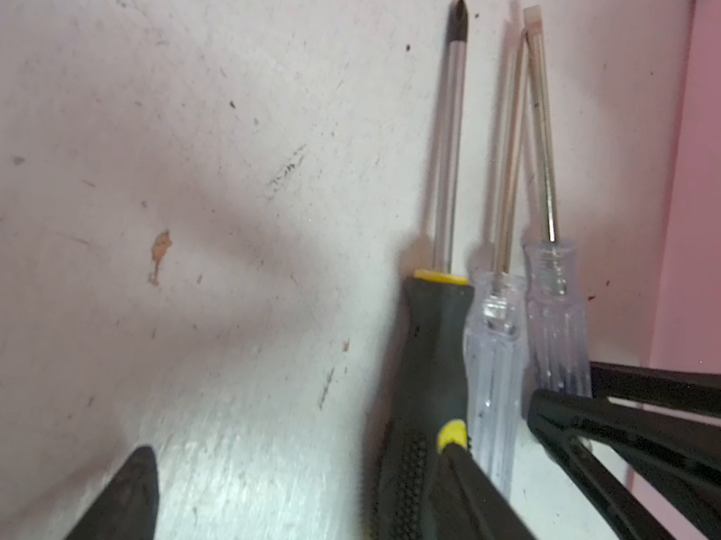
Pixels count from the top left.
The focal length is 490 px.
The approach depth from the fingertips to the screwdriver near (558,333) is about 6.3cm.
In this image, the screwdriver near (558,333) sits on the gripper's right.
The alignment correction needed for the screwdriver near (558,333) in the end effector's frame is 8.9cm to the right and 2.1cm down.
